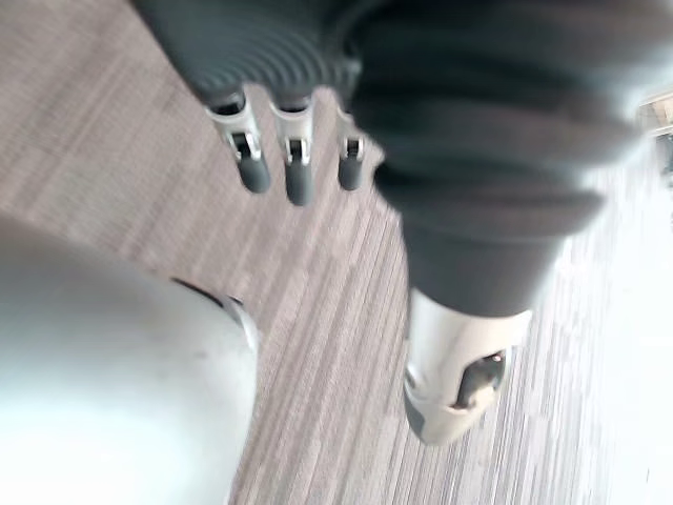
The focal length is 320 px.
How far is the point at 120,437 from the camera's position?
0.11 meters

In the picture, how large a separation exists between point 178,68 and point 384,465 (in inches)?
34.84

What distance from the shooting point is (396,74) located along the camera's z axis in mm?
51

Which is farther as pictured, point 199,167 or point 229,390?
point 199,167

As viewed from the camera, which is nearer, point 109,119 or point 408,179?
point 408,179

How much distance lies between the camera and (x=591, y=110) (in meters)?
0.07

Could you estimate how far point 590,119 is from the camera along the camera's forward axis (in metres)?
0.07

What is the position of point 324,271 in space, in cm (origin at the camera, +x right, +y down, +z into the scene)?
(-4.7, 2.3, 70.0)

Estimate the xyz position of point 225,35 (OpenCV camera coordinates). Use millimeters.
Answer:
(-25, -46, 66)

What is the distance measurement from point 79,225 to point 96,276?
1.452 ft

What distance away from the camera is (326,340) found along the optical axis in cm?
69.6

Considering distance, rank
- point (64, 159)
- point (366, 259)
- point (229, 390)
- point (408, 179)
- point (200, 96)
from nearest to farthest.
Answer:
point (408, 179)
point (200, 96)
point (229, 390)
point (64, 159)
point (366, 259)

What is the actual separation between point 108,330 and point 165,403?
1.32 inches

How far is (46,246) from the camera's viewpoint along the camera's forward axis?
121mm

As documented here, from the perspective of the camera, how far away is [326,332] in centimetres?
69.7

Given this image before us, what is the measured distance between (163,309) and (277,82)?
0.349ft

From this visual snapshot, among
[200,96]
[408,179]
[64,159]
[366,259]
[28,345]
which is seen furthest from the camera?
[366,259]

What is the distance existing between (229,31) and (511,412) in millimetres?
1339

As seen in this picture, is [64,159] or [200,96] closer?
[200,96]

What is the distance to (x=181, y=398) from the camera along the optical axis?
125mm

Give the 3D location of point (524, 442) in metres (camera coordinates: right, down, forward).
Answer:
(0.647, 0.655, 1.159)

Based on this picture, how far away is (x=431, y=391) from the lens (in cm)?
13.6
